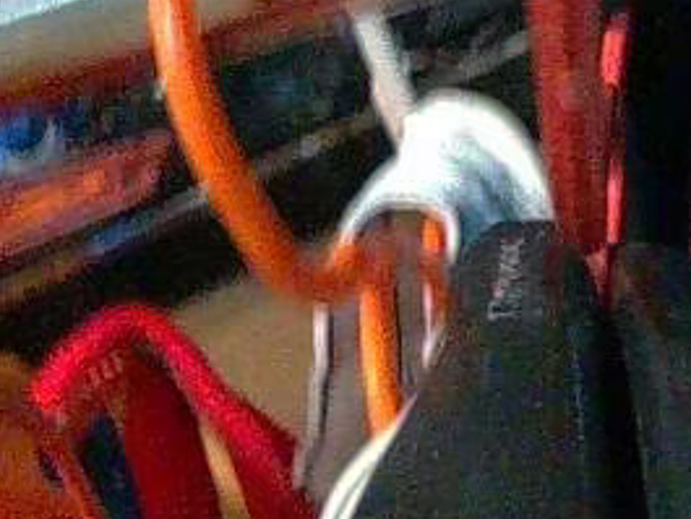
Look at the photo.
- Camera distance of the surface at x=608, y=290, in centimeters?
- 8.3 centimeters.
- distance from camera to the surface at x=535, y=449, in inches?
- 2.6 inches.
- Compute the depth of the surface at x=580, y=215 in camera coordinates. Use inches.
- 3.5 inches.
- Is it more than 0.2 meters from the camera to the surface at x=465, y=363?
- No.
